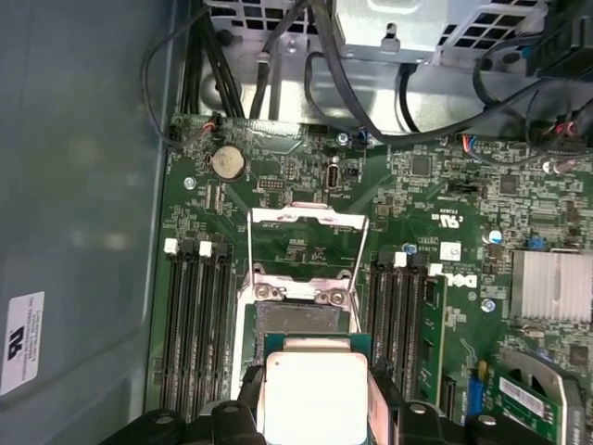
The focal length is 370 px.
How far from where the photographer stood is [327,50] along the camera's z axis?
167mm

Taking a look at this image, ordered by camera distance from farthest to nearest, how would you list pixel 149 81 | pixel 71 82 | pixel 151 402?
pixel 151 402
pixel 149 81
pixel 71 82

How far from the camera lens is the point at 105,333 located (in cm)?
17.5

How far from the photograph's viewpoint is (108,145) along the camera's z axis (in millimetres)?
160

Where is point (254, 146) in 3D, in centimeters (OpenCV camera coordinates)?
(-2.6, -5.2, 23.5)

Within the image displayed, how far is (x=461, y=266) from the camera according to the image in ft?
0.77

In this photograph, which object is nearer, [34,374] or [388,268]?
[34,374]

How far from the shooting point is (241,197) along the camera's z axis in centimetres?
23.3

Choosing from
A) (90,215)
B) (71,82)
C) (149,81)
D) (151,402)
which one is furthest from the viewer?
(151,402)

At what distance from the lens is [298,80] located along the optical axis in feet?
0.82

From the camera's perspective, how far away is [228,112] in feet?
0.81

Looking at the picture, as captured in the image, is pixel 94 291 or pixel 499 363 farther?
pixel 499 363

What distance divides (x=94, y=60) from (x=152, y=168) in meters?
0.08

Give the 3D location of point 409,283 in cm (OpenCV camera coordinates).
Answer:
(7.0, 3.4, 22.7)

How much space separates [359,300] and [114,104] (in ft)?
0.56

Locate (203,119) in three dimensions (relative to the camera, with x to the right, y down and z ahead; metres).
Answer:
(-0.059, -0.070, 0.235)

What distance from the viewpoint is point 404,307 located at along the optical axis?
8.95 inches

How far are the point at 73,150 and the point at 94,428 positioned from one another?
0.13 m

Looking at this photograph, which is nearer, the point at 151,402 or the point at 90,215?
the point at 90,215

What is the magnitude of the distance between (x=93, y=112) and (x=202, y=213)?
0.10 m

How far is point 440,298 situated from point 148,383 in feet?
0.60

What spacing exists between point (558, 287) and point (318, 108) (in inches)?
7.45

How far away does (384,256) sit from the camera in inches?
8.83
